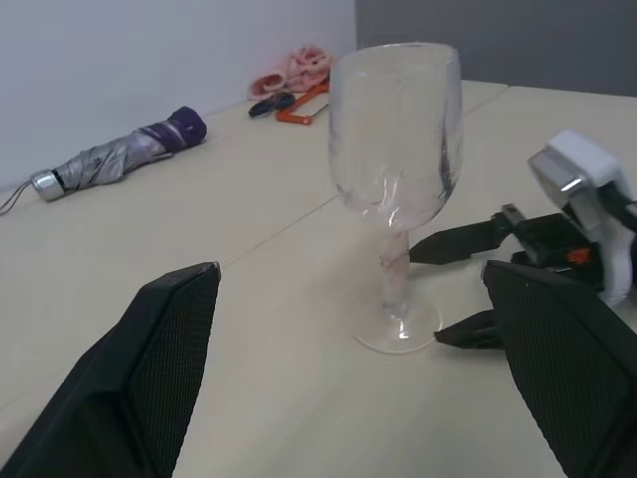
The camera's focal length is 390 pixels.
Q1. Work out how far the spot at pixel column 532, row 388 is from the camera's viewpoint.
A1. approximately 3.2 in

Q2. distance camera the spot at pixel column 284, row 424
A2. approximately 8.6 in

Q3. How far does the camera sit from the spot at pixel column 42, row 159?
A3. approximately 20.7 in

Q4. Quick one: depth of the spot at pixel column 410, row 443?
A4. approximately 8.0 in

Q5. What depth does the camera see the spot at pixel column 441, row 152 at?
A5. approximately 7.2 in

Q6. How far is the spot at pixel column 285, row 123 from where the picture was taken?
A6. approximately 24.5 in

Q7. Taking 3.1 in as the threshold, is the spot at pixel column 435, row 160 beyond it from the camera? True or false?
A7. true

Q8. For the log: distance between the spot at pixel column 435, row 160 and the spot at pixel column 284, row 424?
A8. approximately 6.4 in

